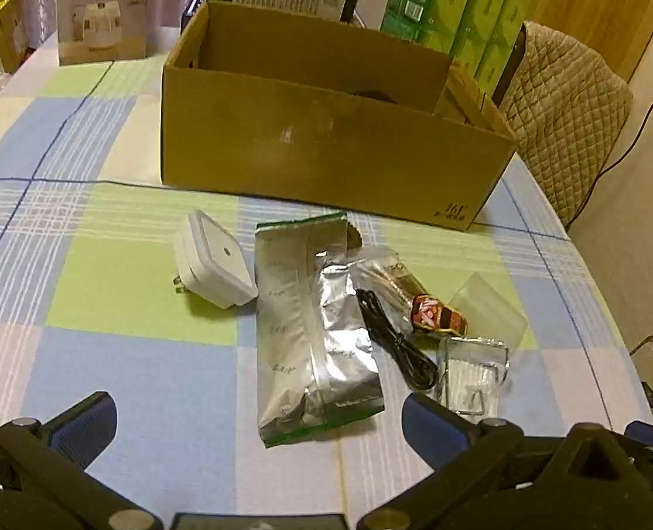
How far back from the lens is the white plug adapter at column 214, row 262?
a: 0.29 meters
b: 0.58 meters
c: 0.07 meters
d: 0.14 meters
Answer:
a
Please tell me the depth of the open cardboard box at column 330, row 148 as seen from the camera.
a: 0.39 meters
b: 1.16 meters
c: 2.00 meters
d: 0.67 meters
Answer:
a
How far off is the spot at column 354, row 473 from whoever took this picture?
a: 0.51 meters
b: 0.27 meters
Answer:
b
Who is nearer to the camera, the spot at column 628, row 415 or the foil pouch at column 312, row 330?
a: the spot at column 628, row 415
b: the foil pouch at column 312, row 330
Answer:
b
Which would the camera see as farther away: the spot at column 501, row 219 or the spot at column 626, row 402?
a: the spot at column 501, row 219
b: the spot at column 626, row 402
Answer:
a
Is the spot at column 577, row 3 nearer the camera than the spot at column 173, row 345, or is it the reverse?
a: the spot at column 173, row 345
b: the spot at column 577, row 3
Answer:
a
